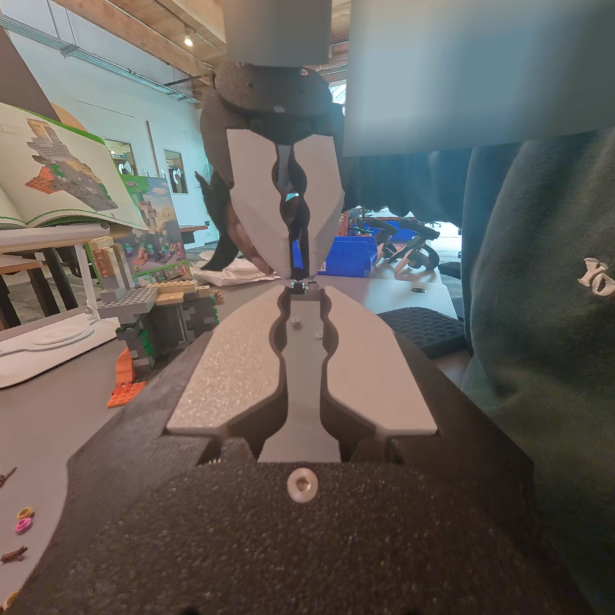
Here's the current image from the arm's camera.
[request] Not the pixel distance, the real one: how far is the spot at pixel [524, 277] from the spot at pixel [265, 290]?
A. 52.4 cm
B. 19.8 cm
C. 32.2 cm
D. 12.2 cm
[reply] A
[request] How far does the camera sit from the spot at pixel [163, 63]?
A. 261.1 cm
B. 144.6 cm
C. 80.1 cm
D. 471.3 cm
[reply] D
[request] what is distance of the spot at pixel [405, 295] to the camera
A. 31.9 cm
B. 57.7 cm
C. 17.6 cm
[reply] B
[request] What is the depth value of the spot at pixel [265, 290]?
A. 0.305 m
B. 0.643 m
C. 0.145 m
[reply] B
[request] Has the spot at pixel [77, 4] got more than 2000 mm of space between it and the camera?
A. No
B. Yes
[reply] B
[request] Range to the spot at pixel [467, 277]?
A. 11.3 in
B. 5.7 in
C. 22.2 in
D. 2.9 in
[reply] A
